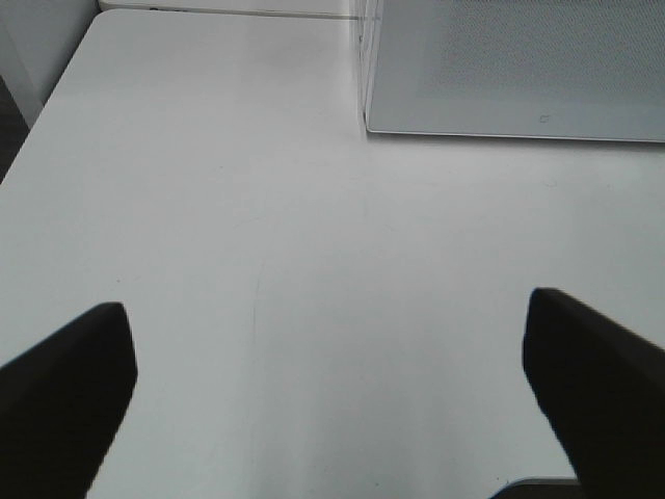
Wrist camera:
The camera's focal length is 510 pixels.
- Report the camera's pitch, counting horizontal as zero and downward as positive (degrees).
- 54°
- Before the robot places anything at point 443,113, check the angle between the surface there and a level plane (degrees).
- 89°
